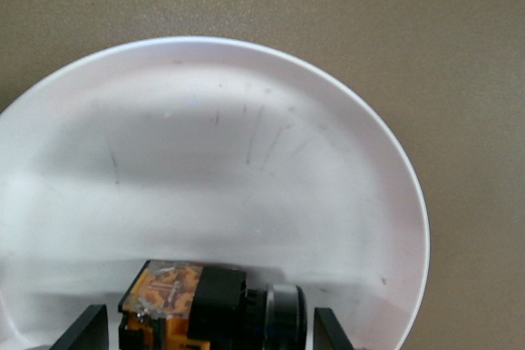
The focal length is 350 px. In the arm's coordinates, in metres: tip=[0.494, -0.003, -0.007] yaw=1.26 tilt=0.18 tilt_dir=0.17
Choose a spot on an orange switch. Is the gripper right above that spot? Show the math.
Orange switch: pixel (208, 318)
Going straight down, the gripper lands at: (214, 316)
Offset right in the image ~ -0.003 m
Offset up in the image ~ 0.024 m
Image right, in the arm's axes = (cos(yaw), sin(yaw)) = (cos(1.26), sin(1.26)) = (0.306, 0.952)
Image up, in the arm's axes = (-sin(yaw), cos(yaw)) = (-0.952, 0.306)
Move = offset right * image right + offset up * image up = -0.003 * (0.306, 0.952) + 0.024 * (-0.952, 0.306) = (-0.024, 0.004) m
Goal = tip + move = (0.494, -0.003) + (-0.024, 0.004) = (0.470, 0.001) m
Distance to move = sqrt((-0.024)**2 + 0.004**2) = 0.024 m
Lined up (within 0.02 m)? 0.024 >= 0.02, so no
